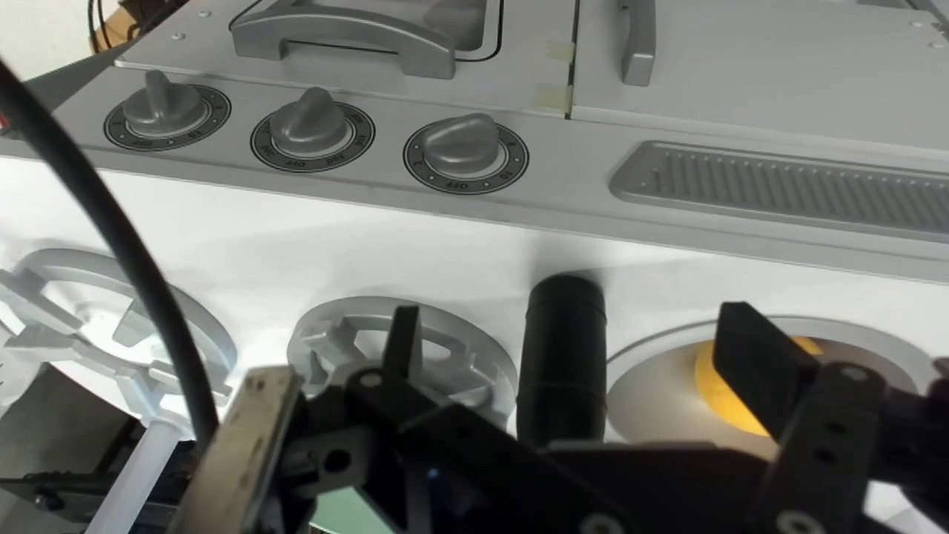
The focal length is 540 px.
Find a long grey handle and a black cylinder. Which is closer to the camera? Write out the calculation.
Long grey handle: at (262, 30), depth ≈ 29.9 cm
Black cylinder: at (561, 384), depth ≈ 20.0 cm
Depths: 20.0 < 29.9
Answer: black cylinder
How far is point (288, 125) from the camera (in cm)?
25.1
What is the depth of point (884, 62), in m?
0.324
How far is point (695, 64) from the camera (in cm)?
31.2
